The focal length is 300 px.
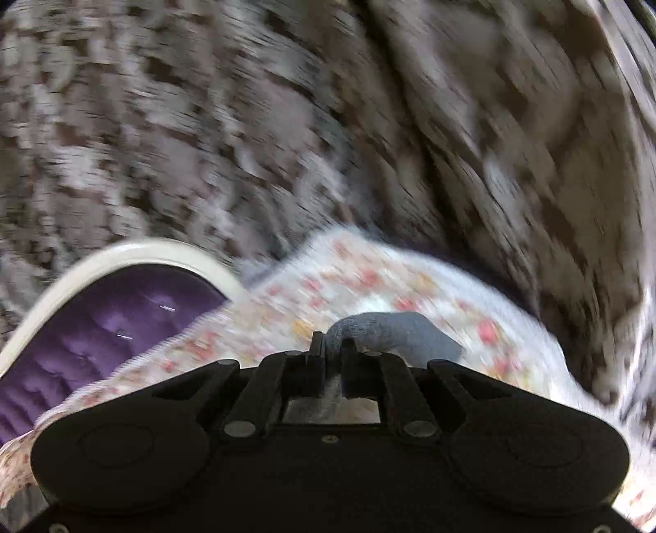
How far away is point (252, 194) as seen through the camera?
508mm

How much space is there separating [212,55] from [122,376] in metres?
0.53

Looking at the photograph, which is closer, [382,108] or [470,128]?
[470,128]

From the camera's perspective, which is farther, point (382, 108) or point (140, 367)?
point (140, 367)

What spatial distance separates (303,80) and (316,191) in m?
0.18

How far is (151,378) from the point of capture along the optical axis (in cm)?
37.2

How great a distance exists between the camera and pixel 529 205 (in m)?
0.24

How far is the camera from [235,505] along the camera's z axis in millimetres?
36

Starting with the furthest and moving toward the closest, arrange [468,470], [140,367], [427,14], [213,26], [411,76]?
[140,367] → [213,26] → [411,76] → [427,14] → [468,470]

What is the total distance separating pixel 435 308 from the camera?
31.7 centimetres

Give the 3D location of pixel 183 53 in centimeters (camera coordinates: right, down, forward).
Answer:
(-22.9, -33.1, 34.8)

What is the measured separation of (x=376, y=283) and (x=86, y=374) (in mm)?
537

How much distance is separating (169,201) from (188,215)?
1.62 inches

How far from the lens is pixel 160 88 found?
0.35 m

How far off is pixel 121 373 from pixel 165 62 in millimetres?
503

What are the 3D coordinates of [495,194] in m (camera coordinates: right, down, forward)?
(0.164, -0.072, 0.269)

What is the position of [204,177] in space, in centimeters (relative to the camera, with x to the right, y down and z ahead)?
(-20.3, -14.3, 44.7)

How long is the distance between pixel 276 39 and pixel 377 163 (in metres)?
0.25

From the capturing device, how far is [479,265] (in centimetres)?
36.6

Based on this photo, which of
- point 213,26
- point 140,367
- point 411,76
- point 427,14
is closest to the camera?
point 427,14

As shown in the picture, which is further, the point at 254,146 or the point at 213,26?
the point at 254,146

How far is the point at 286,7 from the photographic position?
1.076 ft

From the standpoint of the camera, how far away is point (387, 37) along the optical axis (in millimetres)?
265
